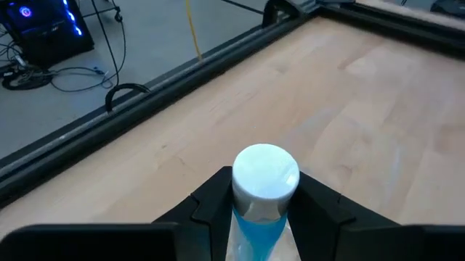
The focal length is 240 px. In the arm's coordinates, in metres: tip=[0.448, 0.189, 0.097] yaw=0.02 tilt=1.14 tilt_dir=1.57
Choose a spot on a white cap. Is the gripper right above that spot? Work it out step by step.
White cap: at (265, 167)
Spot straight below the gripper: (256, 173)
Error right in the image ≈ 0.000 m
Error up in the image ≈ -0.012 m, after correcting for the viewing angle (in raw pixels, the point is above the landing spot)
Image right, in the arm's axes = (cos(yaw), sin(yaw)) = (cos(0.02), sin(0.02)) = (1.000, 0.020)
Image up, in the arm's axes = (-sin(yaw), cos(yaw)) = (-0.020, 1.000)
Move = error right × image right + error up × image up = 0.000 × (1.000, 0.020) + (-0.012) × (-0.020, 1.000) = (0.000, -0.012) m
New position = tip + move = (0.448, 0.189) + (0.000, -0.012) = (0.448, 0.177) m
Length of the move = √(0.000² + (-0.012)²) = 0.012 m
Lined up (within 0.02 m)? 0.012 < 0.02, so yes
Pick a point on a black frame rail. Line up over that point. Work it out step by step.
Black frame rail: at (34, 169)
Spot straight below the gripper: (256, 173)
Error right in the image ≈ -0.182 m
Error up in the image ≈ 0.057 m
Image right, in the arm's axes = (cos(yaw), sin(yaw)) = (cos(0.02), sin(0.02)) = (1.000, 0.020)
Image up, in the arm's axes = (-sin(yaw), cos(yaw)) = (-0.020, 1.000)
Move = error right × image right + error up × image up = -0.182 × (1.000, 0.020) + 0.057 × (-0.020, 1.000) = (-0.183, 0.053) m
New position = tip + move = (0.448, 0.189) + (-0.183, 0.053) = (0.265, 0.242) m
Length of the move = √((-0.183)² + 0.053²) = 0.191 m
Lined up already (within 0.02 m)? 0.191 ≥ 0.02, so no
